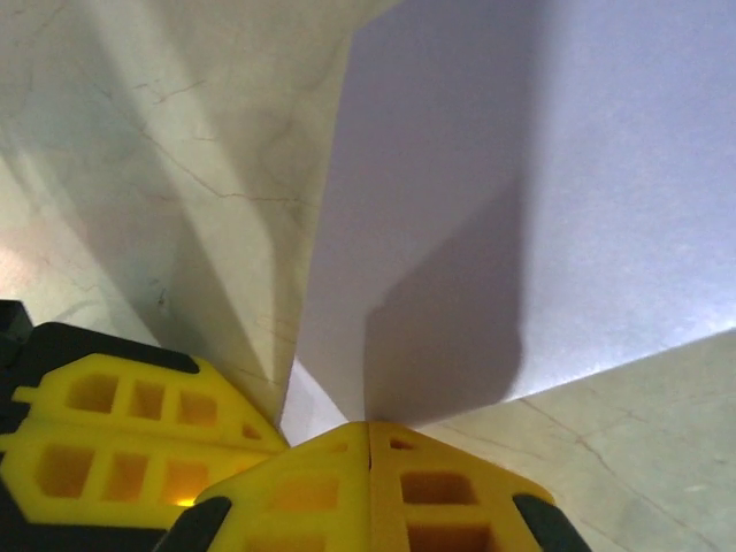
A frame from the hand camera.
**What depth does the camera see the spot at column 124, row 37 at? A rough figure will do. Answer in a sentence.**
Along the camera's viewing axis, the spot at column 124, row 37 is 10cm out.

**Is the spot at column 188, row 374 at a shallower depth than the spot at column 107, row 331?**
yes

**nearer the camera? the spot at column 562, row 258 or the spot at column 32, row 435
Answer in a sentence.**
Out of the spot at column 562, row 258 and the spot at column 32, row 435, closest to the camera is the spot at column 562, row 258.

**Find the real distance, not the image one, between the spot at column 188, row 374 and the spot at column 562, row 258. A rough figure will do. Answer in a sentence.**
The spot at column 188, row 374 and the spot at column 562, row 258 are 10cm apart.

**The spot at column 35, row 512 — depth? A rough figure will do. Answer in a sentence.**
The spot at column 35, row 512 appears at a camera distance of 8cm.

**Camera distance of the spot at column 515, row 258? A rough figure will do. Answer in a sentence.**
Looking through the camera, the spot at column 515, row 258 is about 6cm away.

